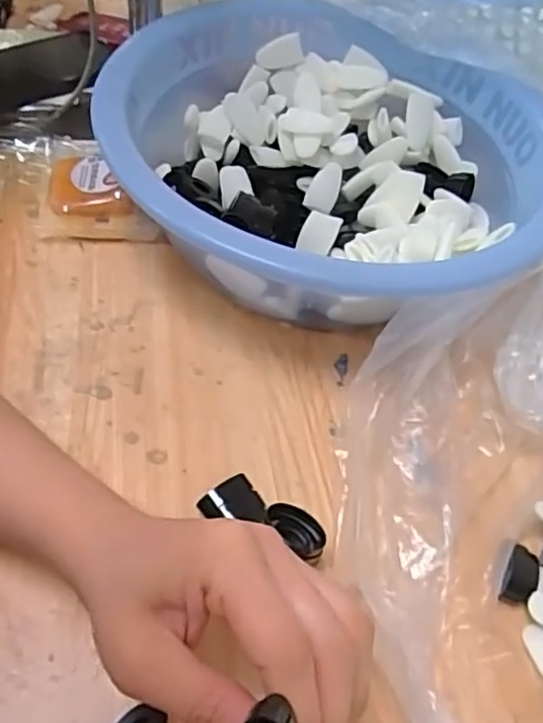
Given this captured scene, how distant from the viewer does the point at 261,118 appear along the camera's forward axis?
0.543 metres

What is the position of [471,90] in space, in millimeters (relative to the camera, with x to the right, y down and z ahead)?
(178, -244, 560)

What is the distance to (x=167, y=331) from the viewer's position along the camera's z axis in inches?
17.89

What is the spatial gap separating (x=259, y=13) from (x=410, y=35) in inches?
5.29

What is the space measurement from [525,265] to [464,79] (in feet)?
0.840

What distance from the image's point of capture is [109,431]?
0.402 meters

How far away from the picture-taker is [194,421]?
0.415m

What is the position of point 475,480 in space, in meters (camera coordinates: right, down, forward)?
(0.123, 0.071, 0.392)

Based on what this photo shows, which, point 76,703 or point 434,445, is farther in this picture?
point 434,445

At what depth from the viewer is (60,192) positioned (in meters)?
0.480

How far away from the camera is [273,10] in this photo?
0.553 metres

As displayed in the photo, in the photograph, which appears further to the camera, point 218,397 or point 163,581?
point 218,397

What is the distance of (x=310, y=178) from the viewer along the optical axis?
551 millimetres

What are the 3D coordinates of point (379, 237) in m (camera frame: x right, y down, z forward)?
(0.080, -0.094, 0.473)

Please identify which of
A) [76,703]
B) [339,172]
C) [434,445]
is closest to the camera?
[76,703]

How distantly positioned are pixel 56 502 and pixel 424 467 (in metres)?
0.220

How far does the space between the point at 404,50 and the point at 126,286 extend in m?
0.324

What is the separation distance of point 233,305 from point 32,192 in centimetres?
20.9

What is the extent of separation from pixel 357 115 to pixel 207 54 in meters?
0.147

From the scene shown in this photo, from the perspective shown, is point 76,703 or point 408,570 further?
point 408,570

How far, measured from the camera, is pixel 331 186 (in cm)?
54.3

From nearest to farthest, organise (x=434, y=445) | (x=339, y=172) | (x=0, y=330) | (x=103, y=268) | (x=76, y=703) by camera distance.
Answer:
(x=76, y=703) → (x=434, y=445) → (x=0, y=330) → (x=103, y=268) → (x=339, y=172)

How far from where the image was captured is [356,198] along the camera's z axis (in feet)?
1.802
